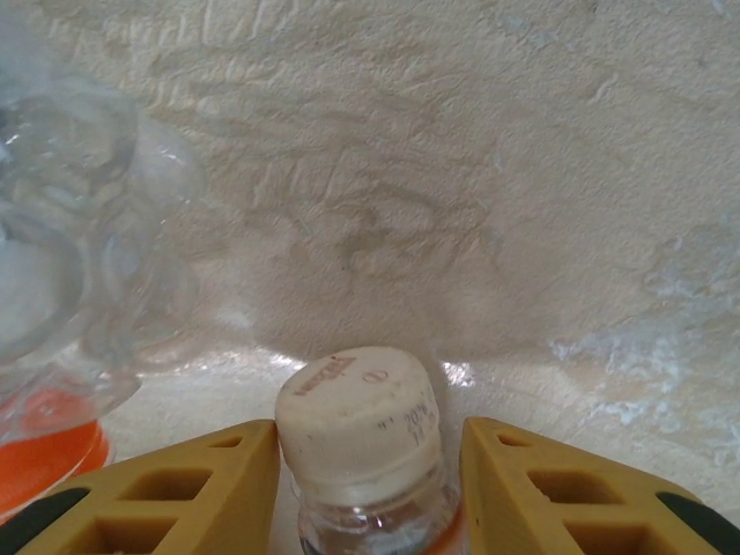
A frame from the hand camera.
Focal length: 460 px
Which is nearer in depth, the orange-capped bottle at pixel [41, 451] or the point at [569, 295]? the orange-capped bottle at pixel [41, 451]
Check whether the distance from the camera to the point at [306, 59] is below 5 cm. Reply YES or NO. NO
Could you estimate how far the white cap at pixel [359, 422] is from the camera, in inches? 3.2 in or so.
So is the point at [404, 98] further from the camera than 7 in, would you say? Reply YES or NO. NO
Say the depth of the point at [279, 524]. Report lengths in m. Depth: 0.131 m.
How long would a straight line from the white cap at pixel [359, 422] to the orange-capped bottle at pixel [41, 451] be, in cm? Just about 5.4 cm.
